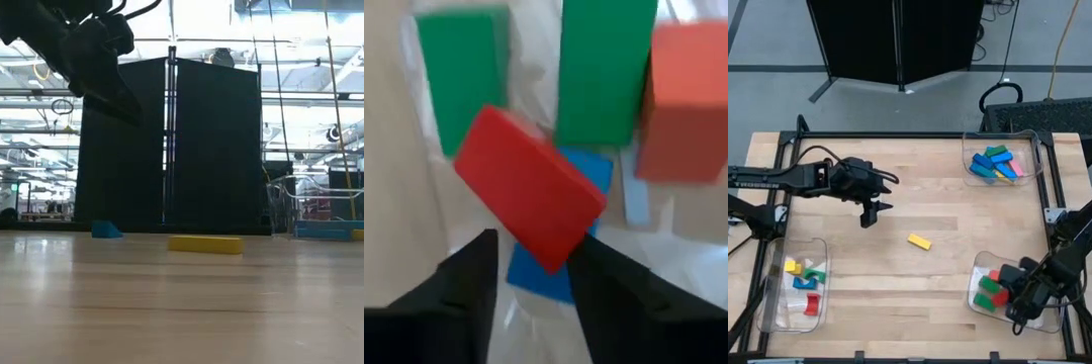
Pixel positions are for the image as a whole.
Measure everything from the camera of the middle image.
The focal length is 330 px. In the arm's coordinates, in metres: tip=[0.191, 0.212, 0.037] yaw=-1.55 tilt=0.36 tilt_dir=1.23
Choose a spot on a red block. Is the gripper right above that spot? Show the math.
Red block: at (528, 202)
Spot straight below the gripper: (538, 239)
Error right in the image ≈ -0.001 m
Error up in the image ≈ 0.015 m
Image right, in the arm's axes = (cos(yaw), sin(yaw)) = (cos(-1.55), sin(-1.55)) = (0.021, -1.000)
Image up, in the arm's axes = (-sin(yaw), cos(yaw)) = (1.000, 0.021)
Move = error right * image right + error up * image up = -0.001 * (0.021, -1.000) + 0.015 * (1.000, 0.021) = (0.015, 0.001) m
New position = tip + move = (0.191, 0.212) + (0.015, 0.001) = (0.206, 0.213) m
Distance to move = sqrt(0.015^2 + 0.001^2) = 0.015 m
Lined up (within 0.02 m)? 0.015 < 0.02, so yes
